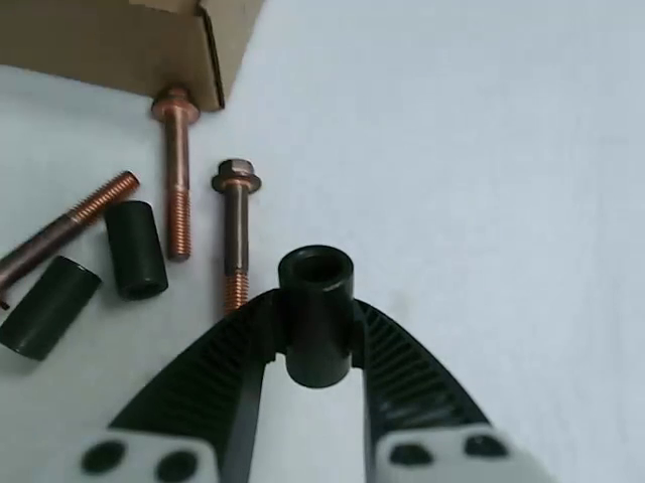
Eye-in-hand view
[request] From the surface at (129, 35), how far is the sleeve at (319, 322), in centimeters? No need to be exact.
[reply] approx. 15 cm
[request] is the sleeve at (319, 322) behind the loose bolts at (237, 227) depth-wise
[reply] no
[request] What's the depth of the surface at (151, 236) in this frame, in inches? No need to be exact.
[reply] approx. 7 in
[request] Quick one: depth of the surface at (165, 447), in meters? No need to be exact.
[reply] approx. 0.07 m
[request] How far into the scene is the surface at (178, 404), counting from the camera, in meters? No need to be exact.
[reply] approx. 0.09 m
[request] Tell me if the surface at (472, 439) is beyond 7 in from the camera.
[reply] no
